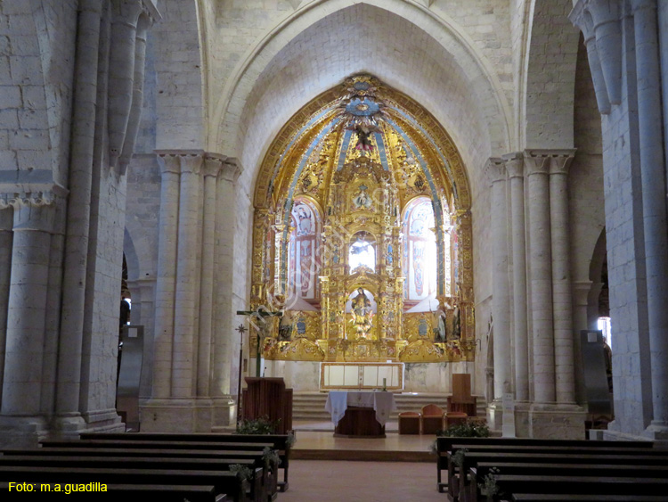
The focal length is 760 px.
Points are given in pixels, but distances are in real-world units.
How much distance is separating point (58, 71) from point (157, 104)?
24.3ft

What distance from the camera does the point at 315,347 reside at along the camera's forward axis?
81.5 ft

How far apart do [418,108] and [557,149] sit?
789cm

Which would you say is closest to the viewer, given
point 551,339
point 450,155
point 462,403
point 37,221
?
point 37,221

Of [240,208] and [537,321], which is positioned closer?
[537,321]

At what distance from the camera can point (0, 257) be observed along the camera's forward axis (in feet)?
28.3

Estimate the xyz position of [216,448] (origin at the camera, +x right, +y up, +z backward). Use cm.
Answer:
(-115, -193, -748)

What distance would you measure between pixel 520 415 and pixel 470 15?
8629mm

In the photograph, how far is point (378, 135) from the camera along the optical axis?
82.8ft

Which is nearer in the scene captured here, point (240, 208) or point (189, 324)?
point (189, 324)

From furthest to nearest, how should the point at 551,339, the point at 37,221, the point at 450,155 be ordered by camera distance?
1. the point at 450,155
2. the point at 551,339
3. the point at 37,221

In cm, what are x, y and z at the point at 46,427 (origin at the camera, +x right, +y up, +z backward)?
(-313, -192, -832)

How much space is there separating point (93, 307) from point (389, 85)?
15165 mm

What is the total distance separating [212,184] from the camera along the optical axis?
16.0 m

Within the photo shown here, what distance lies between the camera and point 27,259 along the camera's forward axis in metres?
8.50

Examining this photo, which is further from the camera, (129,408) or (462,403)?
(462,403)

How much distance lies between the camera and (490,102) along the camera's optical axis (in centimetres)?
1639

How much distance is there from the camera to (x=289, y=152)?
23969 mm

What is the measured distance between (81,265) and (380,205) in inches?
688

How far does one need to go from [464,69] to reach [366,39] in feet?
12.1

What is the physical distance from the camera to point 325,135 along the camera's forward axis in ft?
81.5

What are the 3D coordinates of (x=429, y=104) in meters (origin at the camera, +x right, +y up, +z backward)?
(2.70, 4.12, -21.55)

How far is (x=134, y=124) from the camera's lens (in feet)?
32.0
